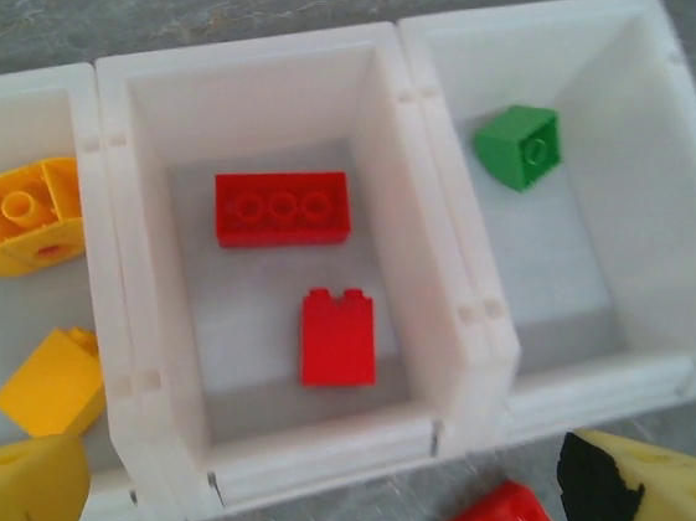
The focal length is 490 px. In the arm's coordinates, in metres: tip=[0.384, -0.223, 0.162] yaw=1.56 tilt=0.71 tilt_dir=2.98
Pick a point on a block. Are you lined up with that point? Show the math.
Block: at (516, 145)
Going straight down, the gripper lands at: (282, 425)
Offset right in the image ≈ 0.114 m
Offset up in the image ≈ 0.134 m
Image right, in the arm's axes = (cos(yaw), sin(yaw)) = (cos(1.56), sin(1.56)) = (0.011, 1.000)
Image up, in the arm's axes = (-sin(yaw), cos(yaw)) = (-1.000, 0.011)
Move = offset right × image right + offset up × image up = 0.114 × (0.011, 1.000) + 0.134 × (-1.000, 0.011) = (-0.133, 0.115) m
Target = tip + move = (0.384, -0.223) + (-0.133, 0.115) = (0.251, -0.108) m
Distance to move = √((-0.133)² + 0.115²) = 0.176 m
Lined up (within 0.02 m)? 0.176 ≥ 0.02, so no
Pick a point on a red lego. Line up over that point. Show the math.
Red lego: at (262, 209)
Going straight down, the gripper lands at: (282, 425)
Offset right in the image ≈ -0.012 m
Offset up in the image ≈ 0.100 m
Image right, in the arm's axes = (cos(yaw), sin(yaw)) = (cos(1.56), sin(1.56)) = (0.011, 1.000)
Image up, in the arm's axes = (-sin(yaw), cos(yaw)) = (-1.000, 0.011)
Move = offset right × image right + offset up × image up = -0.012 × (0.011, 1.000) + 0.100 × (-1.000, 0.011) = (-0.100, -0.011) m
Target = tip + move = (0.384, -0.223) + (-0.100, -0.011) = (0.284, -0.234) m
Distance to move = √((-0.100)² + (-0.011)²) = 0.101 m
Already lined up (within 0.02 m)? 0.101 ≥ 0.02, so no
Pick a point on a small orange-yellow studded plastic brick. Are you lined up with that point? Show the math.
Small orange-yellow studded plastic brick: at (52, 395)
Going straight down, the gripper lands at: (282, 425)
Offset right in the image ≈ -0.096 m
Offset up in the image ≈ 0.014 m
Image right, in the arm's axes = (cos(yaw), sin(yaw)) = (cos(1.56), sin(1.56)) = (0.011, 1.000)
Image up, in the arm's axes = (-sin(yaw), cos(yaw)) = (-1.000, 0.011)
Move = offset right × image right + offset up × image up = -0.096 × (0.011, 1.000) + 0.014 × (-1.000, 0.011) = (-0.015, -0.096) m
Target = tip + move = (0.384, -0.223) + (-0.015, -0.096) = (0.369, -0.319) m
Distance to move = √((-0.015)² + (-0.096)²) = 0.097 m
Lined up (within 0.02 m)? 0.097 ≥ 0.02, so no
